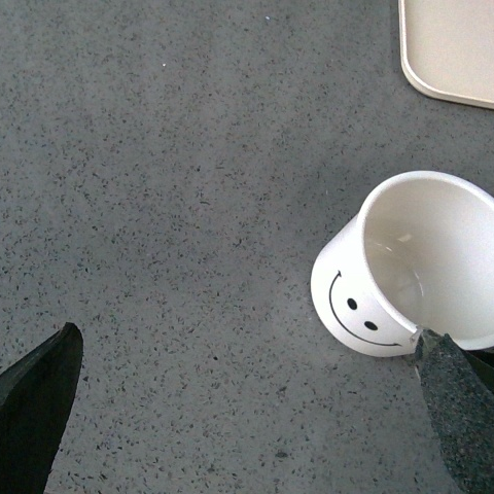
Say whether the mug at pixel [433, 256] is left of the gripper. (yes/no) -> no
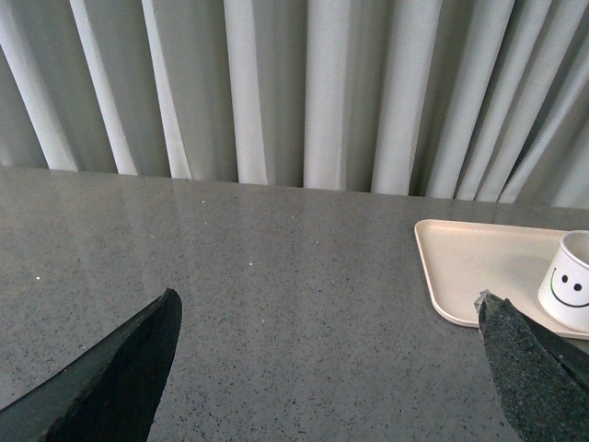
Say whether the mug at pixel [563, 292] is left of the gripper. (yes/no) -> no
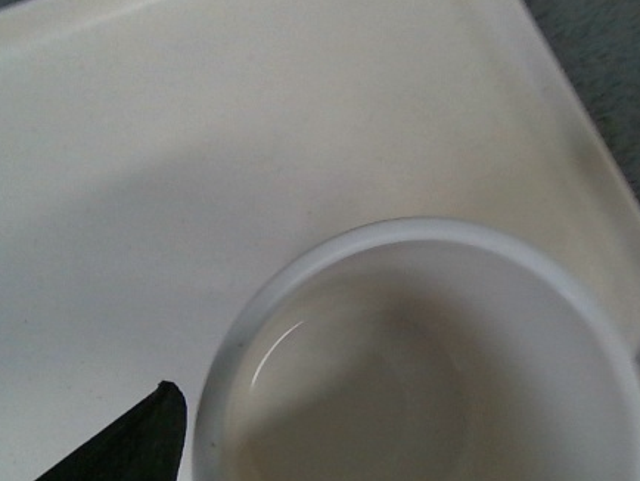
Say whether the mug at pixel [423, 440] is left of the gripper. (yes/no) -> no
